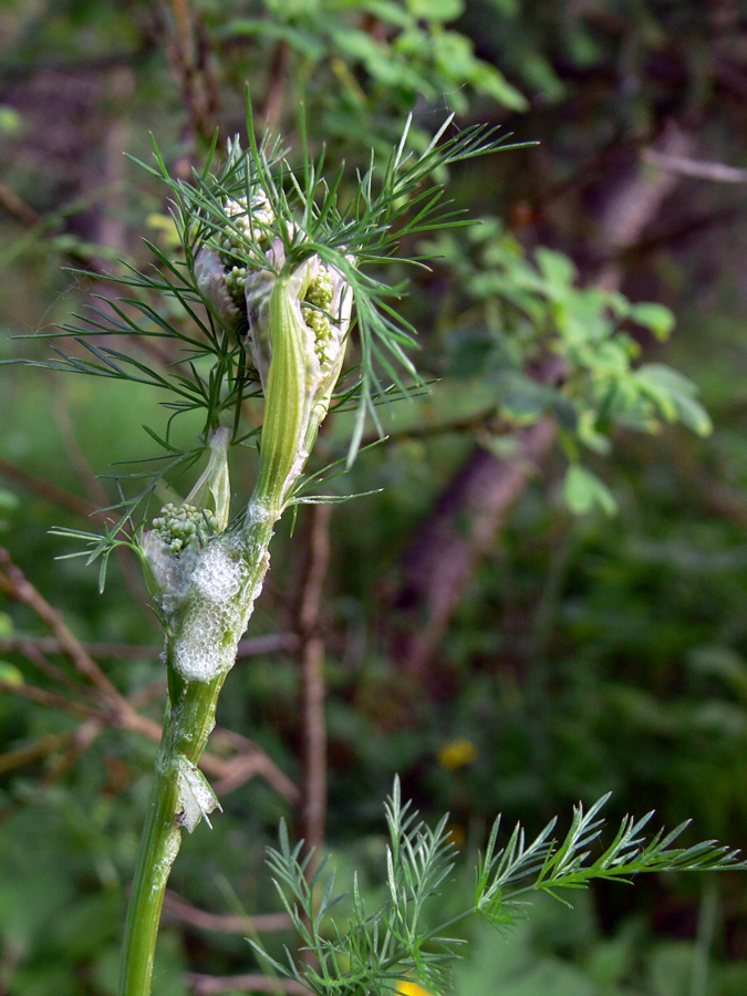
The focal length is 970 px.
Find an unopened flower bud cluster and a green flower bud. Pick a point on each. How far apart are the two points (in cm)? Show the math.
Unopened flower bud cluster: pixel (237, 242), depth: about 18.2 cm
Green flower bud: pixel (296, 365), depth: about 17.5 cm
Offset in the image plane: about 2.7 cm
Depth offset = 18.2 - 17.5 = 0.7 cm
Total distance = sqrt(offset in the image plane^2 + depth offset^2) = sqrt(2.7^2 + 0.7^2) = 2.8 cm
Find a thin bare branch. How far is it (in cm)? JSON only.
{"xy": [314, 681], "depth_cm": 38.8}
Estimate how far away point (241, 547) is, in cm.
17.9
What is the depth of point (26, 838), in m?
0.511
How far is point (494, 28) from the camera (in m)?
0.484
